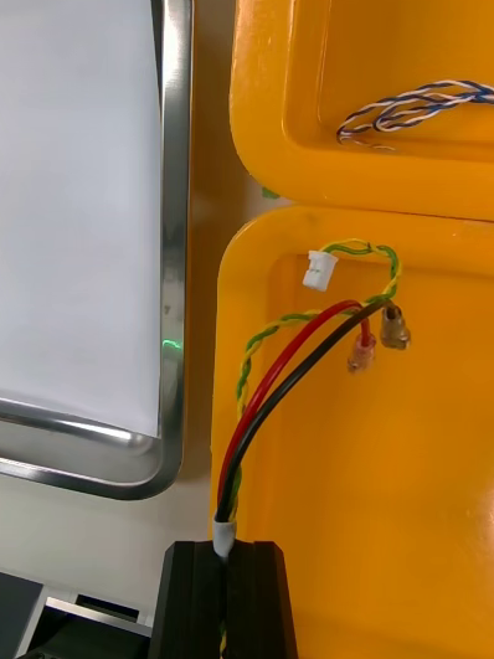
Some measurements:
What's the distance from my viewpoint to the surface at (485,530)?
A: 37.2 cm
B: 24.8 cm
B
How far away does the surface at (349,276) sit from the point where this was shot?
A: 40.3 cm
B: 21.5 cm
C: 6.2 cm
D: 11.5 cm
B
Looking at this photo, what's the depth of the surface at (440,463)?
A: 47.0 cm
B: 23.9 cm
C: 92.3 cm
B
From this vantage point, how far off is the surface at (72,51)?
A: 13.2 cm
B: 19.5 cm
B
